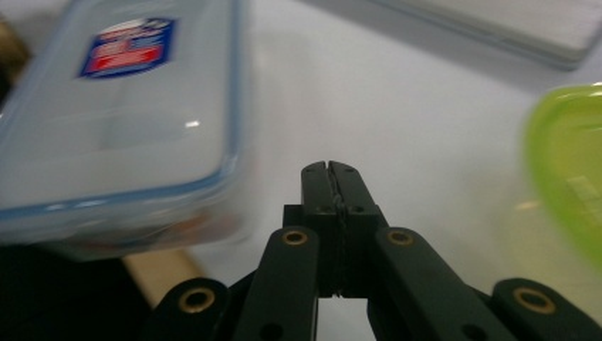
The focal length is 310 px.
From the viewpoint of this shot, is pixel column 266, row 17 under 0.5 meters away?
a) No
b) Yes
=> b
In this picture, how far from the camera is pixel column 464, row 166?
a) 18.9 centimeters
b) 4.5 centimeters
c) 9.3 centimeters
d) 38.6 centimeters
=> a
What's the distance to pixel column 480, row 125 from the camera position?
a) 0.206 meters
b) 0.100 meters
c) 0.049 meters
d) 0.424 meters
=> a
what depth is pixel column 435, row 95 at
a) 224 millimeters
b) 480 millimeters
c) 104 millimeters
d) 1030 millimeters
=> a
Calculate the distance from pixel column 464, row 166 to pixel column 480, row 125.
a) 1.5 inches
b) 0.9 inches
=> a
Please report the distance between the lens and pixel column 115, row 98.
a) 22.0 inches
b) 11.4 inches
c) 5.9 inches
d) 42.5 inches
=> c
